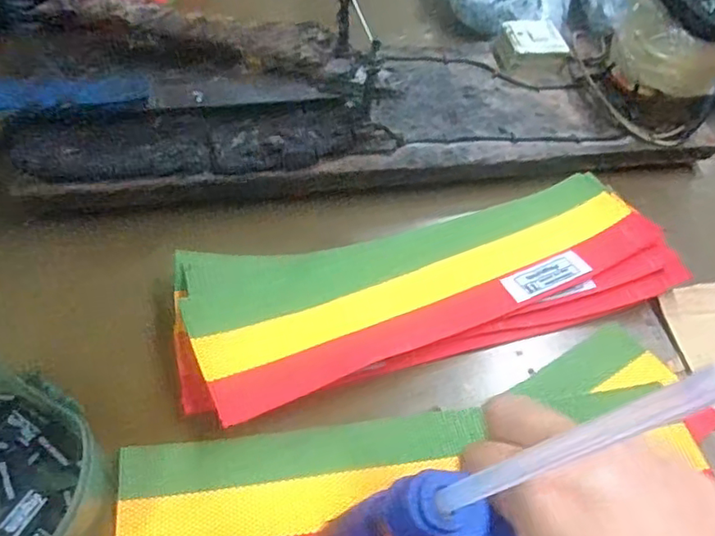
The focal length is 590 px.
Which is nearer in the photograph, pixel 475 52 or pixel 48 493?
pixel 48 493

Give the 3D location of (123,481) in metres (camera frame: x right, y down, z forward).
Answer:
(-0.119, 0.108, 0.296)

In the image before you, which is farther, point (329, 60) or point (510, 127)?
point (510, 127)

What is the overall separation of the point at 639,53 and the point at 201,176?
1.080 feet

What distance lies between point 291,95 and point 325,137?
3.7 cm

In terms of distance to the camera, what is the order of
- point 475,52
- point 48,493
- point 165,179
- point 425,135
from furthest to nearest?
point 475,52, point 425,135, point 165,179, point 48,493

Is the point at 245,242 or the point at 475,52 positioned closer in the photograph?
the point at 245,242

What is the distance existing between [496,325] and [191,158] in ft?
0.75

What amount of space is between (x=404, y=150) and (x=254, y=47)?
0.13 m

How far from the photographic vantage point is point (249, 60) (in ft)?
1.36

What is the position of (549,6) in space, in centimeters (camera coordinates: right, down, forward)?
(17.6, -24.0, 54.3)

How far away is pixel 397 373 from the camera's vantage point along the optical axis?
13.66 inches

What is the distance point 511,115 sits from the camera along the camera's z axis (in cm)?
46.7

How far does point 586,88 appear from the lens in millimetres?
483

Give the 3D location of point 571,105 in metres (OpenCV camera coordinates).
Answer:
(0.172, -0.131, 0.476)

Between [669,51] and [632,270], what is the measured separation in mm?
161

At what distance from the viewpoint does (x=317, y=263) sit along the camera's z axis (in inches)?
15.29

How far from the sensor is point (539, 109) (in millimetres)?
474

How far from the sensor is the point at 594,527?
0.601ft

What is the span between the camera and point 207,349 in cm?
32.0

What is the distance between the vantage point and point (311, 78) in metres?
0.41

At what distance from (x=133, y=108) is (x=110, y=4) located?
107 mm

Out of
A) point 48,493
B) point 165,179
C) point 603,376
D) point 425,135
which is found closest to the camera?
point 48,493
